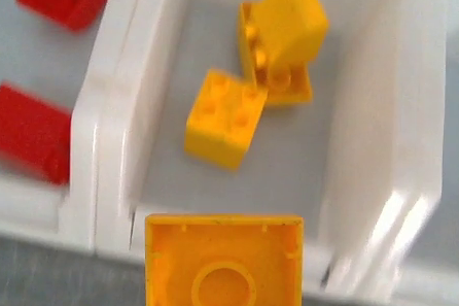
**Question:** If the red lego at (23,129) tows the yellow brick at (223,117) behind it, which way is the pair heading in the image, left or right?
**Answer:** left

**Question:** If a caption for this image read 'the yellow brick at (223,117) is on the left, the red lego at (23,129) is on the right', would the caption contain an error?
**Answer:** yes

